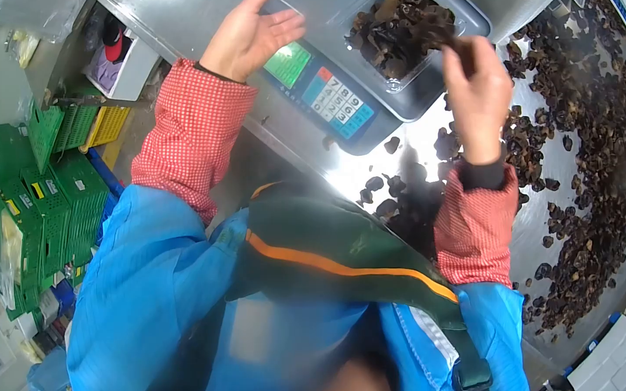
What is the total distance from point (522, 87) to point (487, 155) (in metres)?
0.368

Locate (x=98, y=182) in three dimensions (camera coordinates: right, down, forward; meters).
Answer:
(-1.229, -0.050, 1.175)

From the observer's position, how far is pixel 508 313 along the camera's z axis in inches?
8.94

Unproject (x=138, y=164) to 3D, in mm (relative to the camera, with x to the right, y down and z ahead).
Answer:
(-207, -33, 268)

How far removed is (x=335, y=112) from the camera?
0.429 meters

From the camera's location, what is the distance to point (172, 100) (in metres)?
0.229

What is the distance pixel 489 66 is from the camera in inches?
7.54

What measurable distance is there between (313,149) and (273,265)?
332 millimetres

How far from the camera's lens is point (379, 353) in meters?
0.165

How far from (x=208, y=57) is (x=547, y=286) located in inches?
34.96

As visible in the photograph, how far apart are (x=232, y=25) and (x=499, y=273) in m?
0.425

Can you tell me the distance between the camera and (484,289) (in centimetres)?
26.3

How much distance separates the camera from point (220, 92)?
23.7cm

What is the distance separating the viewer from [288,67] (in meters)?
0.418

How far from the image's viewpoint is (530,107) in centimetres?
41.8

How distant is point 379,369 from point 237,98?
0.893ft

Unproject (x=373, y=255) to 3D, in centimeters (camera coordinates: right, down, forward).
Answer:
(5.8, 5.9, 25.3)
